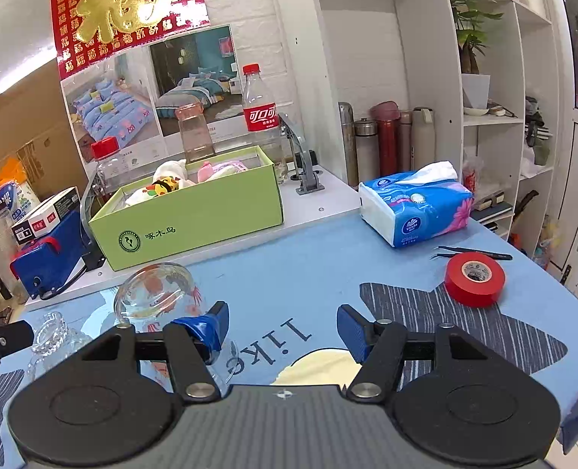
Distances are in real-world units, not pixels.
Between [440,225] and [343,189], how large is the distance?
0.652 feet

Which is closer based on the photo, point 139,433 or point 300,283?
point 139,433

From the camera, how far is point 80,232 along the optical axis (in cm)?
46.4

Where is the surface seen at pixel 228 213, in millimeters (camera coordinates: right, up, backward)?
(-82, 28, -377)

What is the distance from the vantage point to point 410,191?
1.083ft

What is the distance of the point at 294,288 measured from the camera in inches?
12.14

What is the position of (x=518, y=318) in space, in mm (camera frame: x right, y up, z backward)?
(228, -81, -202)

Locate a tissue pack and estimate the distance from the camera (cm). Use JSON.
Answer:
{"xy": [417, 211], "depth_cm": 30.5}

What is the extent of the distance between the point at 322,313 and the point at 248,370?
0.300 feet

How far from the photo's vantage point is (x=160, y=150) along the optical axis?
22.35 inches

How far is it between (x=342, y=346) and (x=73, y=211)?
0.56 metres

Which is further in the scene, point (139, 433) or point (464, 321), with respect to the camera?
point (464, 321)

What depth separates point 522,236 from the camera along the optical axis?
913mm

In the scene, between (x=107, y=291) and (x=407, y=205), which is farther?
(x=107, y=291)

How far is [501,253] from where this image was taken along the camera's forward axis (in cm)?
28.3

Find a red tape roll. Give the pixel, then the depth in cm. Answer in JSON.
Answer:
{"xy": [474, 279], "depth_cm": 24.3}

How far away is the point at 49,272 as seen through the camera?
0.34 metres

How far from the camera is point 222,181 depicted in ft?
1.16

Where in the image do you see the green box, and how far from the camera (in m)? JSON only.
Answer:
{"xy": [197, 218], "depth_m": 0.370}

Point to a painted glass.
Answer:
(157, 290)

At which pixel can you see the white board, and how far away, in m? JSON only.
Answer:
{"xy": [326, 203], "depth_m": 0.444}

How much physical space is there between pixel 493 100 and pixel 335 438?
988 millimetres
